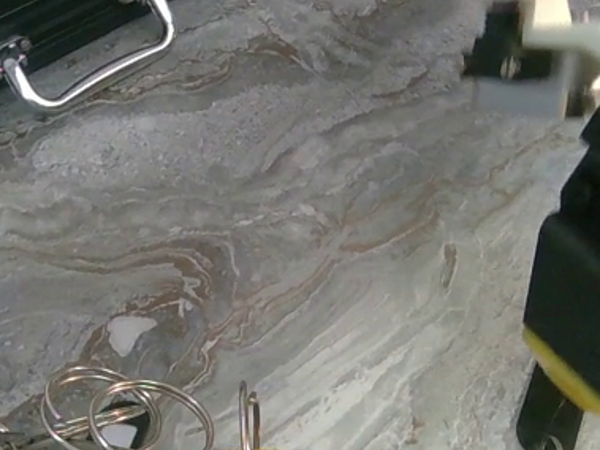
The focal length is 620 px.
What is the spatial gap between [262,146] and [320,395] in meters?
0.139

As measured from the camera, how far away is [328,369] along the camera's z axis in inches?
10.25

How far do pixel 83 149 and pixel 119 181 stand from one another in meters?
0.032

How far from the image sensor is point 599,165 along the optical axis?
0.560 ft

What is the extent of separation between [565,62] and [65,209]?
0.229 metres

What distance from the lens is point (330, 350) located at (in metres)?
0.266

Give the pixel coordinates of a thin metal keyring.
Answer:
(247, 417)

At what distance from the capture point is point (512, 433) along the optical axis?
24.8 centimetres

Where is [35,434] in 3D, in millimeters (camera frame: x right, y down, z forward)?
(-105, 83, 233)

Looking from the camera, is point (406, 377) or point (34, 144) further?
point (34, 144)

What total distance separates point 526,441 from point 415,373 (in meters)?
0.048

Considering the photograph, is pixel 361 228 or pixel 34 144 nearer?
pixel 361 228

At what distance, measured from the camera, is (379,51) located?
378 mm

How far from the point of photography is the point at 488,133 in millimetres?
341

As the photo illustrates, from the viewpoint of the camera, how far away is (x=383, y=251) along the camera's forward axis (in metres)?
0.296

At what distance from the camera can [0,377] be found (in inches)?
9.95

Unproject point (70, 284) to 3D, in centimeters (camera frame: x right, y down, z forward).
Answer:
(-10.7, 2.8, 28.0)
